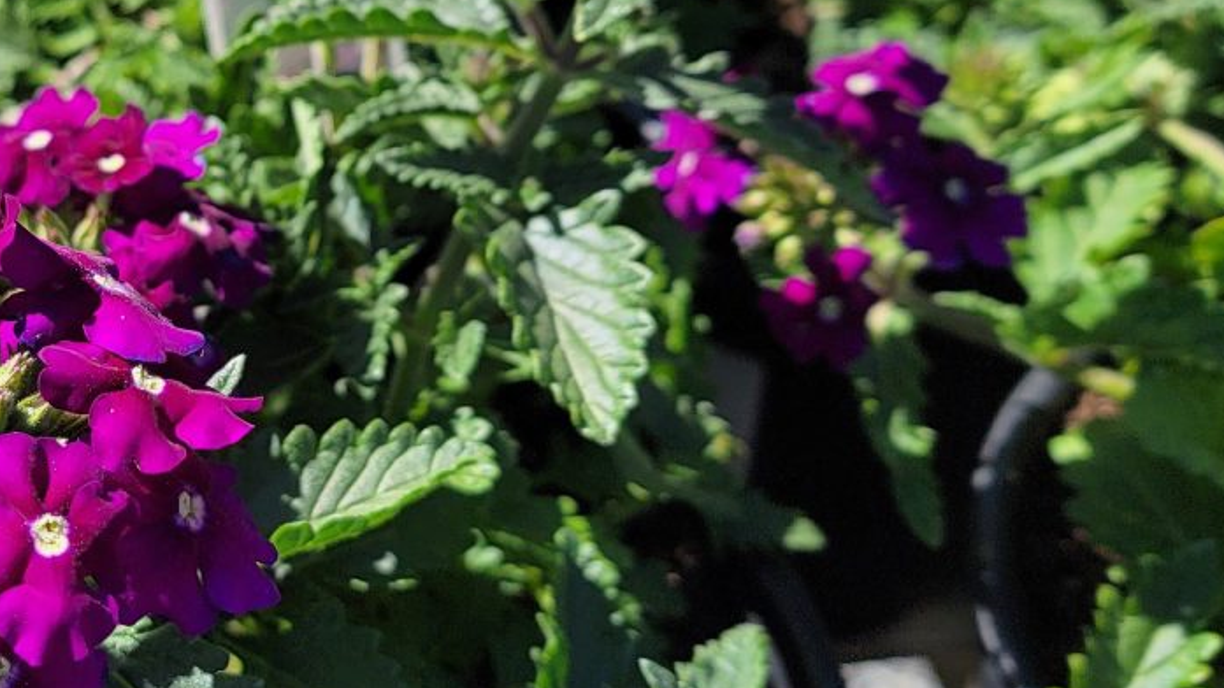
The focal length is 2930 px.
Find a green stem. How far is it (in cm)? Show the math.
Position in the image: (462, 253)
Edges: (383, 415), (552, 62)
Size in pixels = sqrt((552 - 383)**2 + (415 - 62)**2) = 391 px
Physical size ~ 6.4 cm
Distance from the camera = focal length * physical size / size in pixels = 2930 * 6.4 / 391 = 48.0 cm
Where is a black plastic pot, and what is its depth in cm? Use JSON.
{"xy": [1019, 541], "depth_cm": 56.2}
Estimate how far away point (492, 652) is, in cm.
49.3
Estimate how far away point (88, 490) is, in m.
0.37
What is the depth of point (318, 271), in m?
0.49
